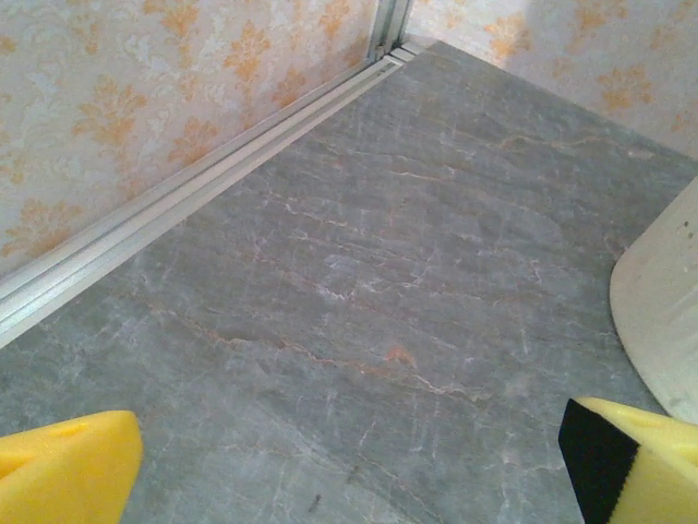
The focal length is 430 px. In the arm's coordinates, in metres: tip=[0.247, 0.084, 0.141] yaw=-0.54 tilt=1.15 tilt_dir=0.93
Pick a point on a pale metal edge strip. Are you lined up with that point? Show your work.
Pale metal edge strip: pixel (187, 197)
Going straight down, the gripper lands at: (289, 520)
Offset right in the image: about -0.093 m
Offset up in the image: about 0.205 m
Image right, in the arm's axes = (cos(yaw), sin(yaw)) = (cos(-0.54), sin(-0.54)) = (0.858, -0.514)
Image up, in the arm's axes = (-sin(yaw), cos(yaw)) = (0.514, 0.858)
Move = offset right * image right + offset up * image up = -0.093 * (0.858, -0.514) + 0.205 * (0.514, 0.858) = (0.026, 0.224) m
Target = tip + move = (0.247, 0.084) + (0.026, 0.224) = (0.273, 0.308) m
Length of the move = sqrt(0.026^2 + 0.224^2) = 0.226 m
Lined up (within 0.02 m)? 0.226 >= 0.02, so no
